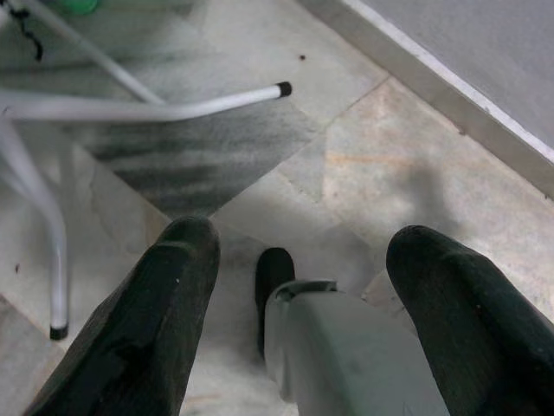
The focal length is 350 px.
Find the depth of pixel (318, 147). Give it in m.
0.680 m or so.
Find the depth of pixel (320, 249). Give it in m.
Approximately 0.656 m.
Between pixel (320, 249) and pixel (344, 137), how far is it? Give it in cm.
Looks like 22.1 cm.
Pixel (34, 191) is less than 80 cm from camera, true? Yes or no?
Yes.
